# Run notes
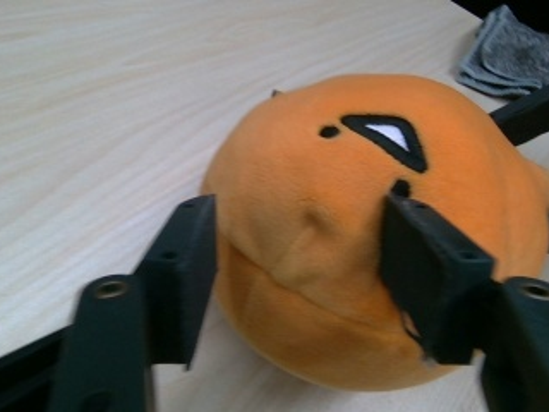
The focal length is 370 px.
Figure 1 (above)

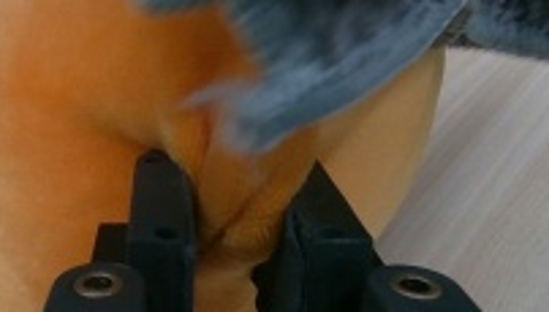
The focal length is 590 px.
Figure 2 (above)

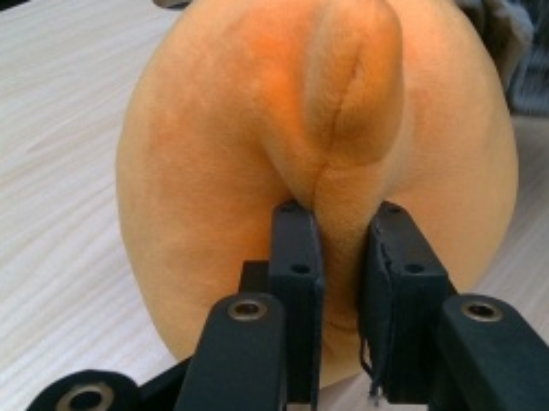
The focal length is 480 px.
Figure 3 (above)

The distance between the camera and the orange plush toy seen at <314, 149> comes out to 9.0 cm.
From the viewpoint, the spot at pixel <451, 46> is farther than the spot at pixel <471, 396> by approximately 4.4 cm.
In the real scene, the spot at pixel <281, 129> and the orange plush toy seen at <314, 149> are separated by 0.7 cm, point to point.
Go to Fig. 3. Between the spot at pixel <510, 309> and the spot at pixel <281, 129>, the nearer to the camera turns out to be the spot at pixel <510, 309>.
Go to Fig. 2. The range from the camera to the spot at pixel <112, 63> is 9.0 cm.
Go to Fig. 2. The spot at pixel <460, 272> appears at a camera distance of 20.5 cm.
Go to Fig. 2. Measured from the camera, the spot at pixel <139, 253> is 7.3 cm away.
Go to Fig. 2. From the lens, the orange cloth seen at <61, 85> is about 9.3 cm away.
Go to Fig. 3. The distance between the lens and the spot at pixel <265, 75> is 9.0 cm.
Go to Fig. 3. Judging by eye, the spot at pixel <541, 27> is 15.6 cm from the camera.
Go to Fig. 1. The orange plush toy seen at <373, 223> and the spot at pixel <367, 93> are 4.9 cm apart.
